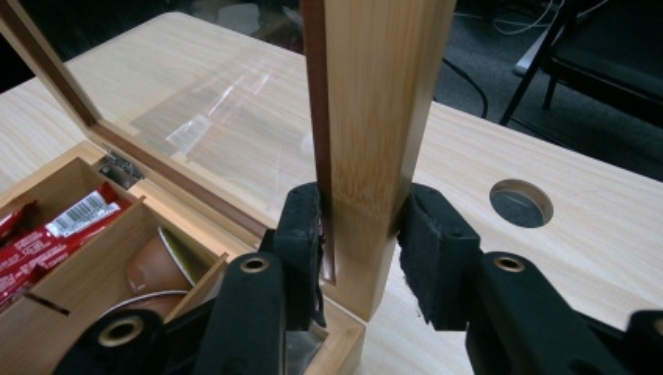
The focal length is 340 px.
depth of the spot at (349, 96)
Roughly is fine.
3 in.
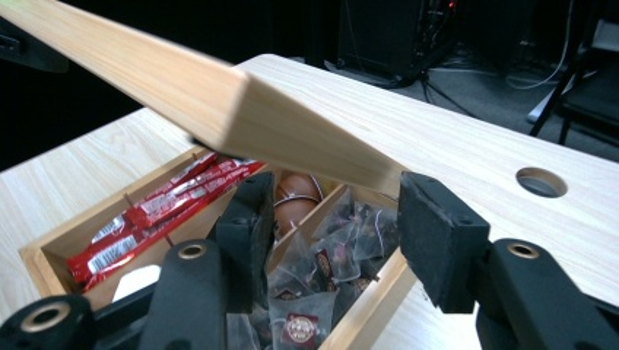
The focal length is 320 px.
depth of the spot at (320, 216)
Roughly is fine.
10 in.
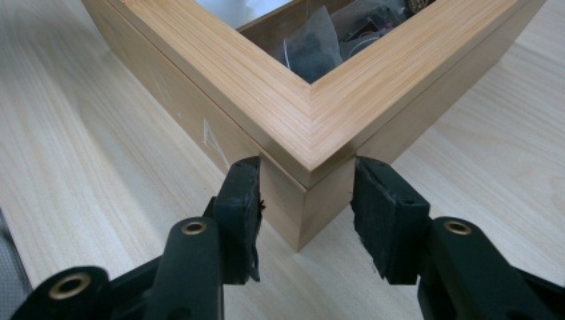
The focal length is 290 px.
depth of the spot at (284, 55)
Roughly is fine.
6 in.
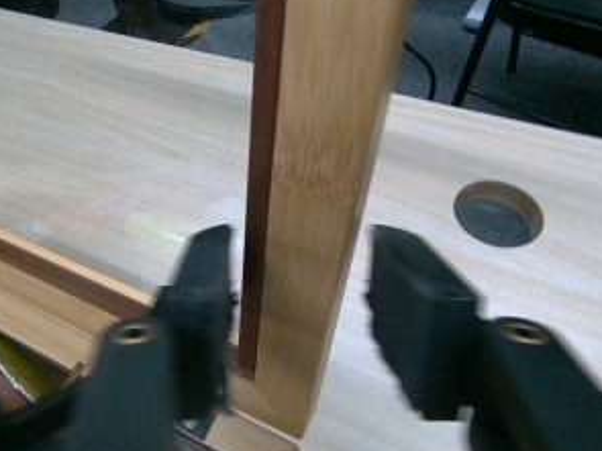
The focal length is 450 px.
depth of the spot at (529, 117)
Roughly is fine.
48 in.
